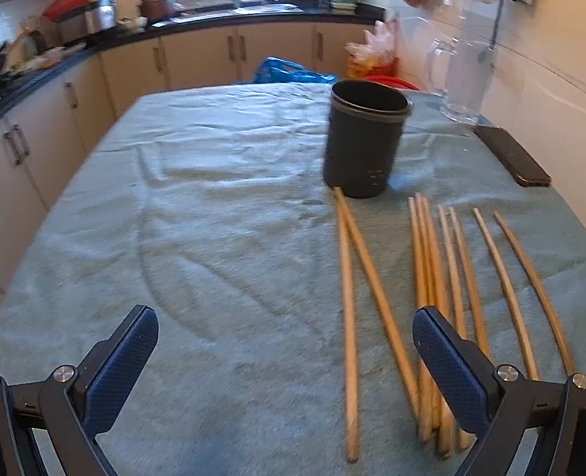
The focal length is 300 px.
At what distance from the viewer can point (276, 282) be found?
0.234 m

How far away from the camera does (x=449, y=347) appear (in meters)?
0.082

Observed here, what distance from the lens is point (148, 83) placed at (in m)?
1.263

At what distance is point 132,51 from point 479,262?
159.9 centimetres

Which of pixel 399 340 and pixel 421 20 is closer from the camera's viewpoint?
pixel 399 340

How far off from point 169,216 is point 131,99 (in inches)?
56.94

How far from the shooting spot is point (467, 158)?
37.3 cm

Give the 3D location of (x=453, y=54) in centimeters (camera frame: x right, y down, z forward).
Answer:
(28.6, -31.6, 40.4)

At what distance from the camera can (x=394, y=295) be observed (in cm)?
22.6

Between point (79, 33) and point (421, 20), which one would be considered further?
point (79, 33)

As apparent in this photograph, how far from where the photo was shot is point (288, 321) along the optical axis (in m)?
0.211

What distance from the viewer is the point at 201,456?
140 mm

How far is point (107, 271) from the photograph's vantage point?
0.756 ft

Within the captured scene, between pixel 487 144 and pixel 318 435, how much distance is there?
480mm

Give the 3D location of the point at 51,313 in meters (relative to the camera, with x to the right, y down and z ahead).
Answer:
(-0.206, 0.069, 0.193)

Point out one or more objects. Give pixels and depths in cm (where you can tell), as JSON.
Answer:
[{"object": "pale green cloth", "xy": [214, 237], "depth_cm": 26.3}, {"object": "clear glass pitcher", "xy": [466, 84]}, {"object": "dark phone", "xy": [511, 155], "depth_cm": 37.6}, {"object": "dark grey cylindrical holder", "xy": [361, 139], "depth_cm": 25.5}]

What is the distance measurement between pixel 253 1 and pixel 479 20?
1.410 metres

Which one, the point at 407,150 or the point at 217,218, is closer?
the point at 217,218
